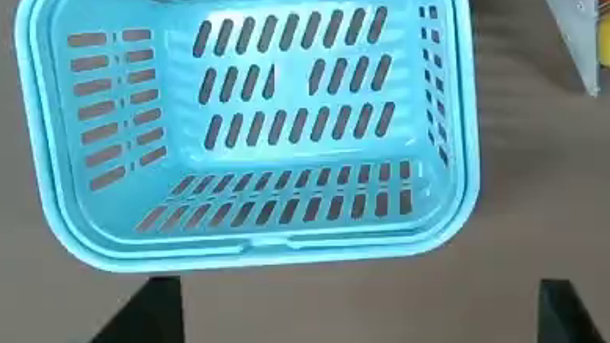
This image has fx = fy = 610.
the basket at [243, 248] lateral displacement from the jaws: 11.0cm to the left.
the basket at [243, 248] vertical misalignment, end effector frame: 10.3cm down.
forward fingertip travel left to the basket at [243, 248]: 28.3cm.
